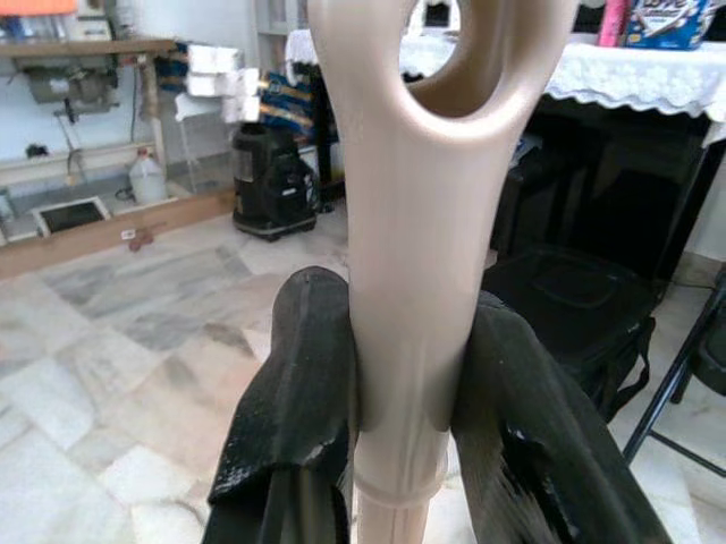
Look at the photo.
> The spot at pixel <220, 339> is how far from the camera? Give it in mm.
The spot at pixel <220, 339> appears at a camera distance of 1228 mm.
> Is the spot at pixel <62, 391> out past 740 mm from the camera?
yes
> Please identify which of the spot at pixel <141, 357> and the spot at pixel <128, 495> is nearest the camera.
Of the spot at pixel <141, 357> and the spot at pixel <128, 495>, the one in front from the camera's view is the spot at pixel <128, 495>.
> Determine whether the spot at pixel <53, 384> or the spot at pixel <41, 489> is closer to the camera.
Out of the spot at pixel <53, 384> and the spot at pixel <41, 489>, closest to the camera is the spot at pixel <41, 489>.
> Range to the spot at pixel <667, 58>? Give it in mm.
The spot at pixel <667, 58> is at a depth of 925 mm.
